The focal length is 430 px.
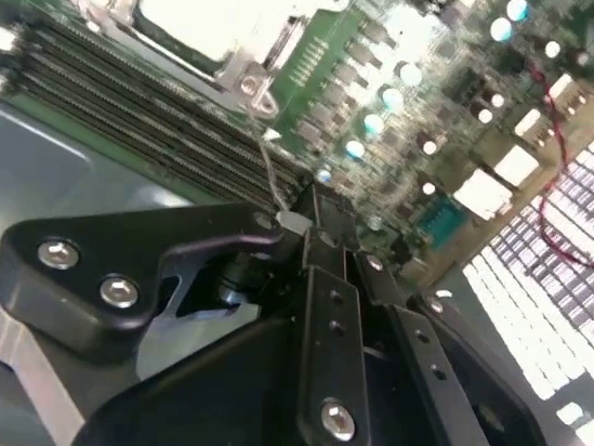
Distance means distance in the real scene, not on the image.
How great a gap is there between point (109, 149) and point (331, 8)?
0.124m

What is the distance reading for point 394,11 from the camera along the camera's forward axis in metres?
0.187

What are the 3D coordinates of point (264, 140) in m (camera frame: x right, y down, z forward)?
(-0.016, -0.041, 0.213)

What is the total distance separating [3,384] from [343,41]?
17.6 centimetres

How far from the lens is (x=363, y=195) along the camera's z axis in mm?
230

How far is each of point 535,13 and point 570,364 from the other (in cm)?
14.8

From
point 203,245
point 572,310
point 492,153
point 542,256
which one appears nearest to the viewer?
point 203,245

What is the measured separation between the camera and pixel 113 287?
0.071m

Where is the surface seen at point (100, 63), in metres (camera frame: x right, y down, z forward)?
(-0.088, -0.071, 0.191)

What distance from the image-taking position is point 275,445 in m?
0.063

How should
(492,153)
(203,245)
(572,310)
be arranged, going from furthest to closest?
(492,153)
(572,310)
(203,245)

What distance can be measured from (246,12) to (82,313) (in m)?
0.153

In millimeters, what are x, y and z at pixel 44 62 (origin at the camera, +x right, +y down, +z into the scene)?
(-112, -72, 190)

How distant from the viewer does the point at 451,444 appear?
6.7 cm

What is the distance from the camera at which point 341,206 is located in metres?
0.159

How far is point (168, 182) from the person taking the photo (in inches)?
8.74

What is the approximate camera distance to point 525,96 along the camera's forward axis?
19.9 cm

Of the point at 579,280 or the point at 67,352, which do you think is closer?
the point at 67,352

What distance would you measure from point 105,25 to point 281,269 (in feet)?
0.462

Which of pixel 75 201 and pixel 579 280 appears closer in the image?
pixel 579 280

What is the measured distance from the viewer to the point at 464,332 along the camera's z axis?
0.115 metres

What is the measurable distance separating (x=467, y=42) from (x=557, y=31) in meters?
0.040

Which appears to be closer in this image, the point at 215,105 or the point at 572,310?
the point at 572,310
